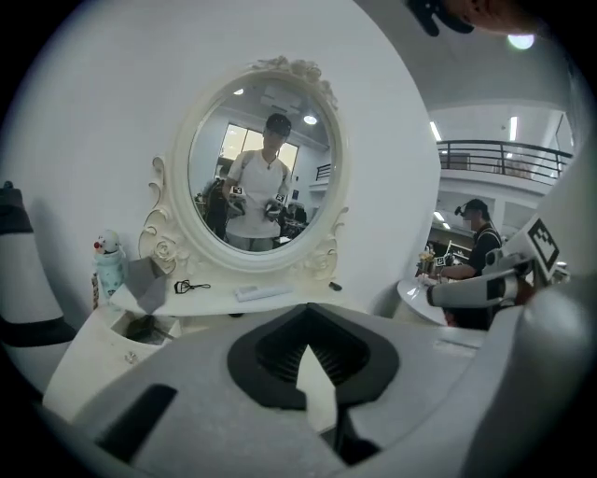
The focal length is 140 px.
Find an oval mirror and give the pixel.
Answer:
(267, 169)

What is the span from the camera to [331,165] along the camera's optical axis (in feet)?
1.60

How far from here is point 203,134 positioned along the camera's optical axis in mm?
286

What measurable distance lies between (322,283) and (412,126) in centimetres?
114.0

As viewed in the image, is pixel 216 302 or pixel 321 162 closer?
pixel 216 302

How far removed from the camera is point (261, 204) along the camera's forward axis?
0.43 m

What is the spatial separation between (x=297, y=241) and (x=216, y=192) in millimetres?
300

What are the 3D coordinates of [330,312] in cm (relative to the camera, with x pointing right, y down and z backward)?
(2.0, 5.3, -9.0)

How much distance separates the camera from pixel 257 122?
0.35 meters

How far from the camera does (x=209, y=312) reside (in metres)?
0.27

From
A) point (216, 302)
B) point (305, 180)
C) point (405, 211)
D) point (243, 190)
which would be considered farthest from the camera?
point (405, 211)

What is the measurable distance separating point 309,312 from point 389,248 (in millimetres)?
867

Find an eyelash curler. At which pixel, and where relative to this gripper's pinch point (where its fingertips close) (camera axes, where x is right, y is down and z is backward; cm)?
[192, 287], offset (-30.4, 8.3, -20.1)

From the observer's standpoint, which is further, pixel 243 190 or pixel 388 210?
pixel 388 210

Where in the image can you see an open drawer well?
(140, 330)

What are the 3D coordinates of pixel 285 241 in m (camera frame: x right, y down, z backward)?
(-0.058, 0.017, -0.493)

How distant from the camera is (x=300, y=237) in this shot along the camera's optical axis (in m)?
0.50

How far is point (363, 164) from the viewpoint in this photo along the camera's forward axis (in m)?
0.51

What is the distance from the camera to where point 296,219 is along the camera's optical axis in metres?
0.49

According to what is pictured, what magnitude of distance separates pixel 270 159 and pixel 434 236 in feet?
18.51
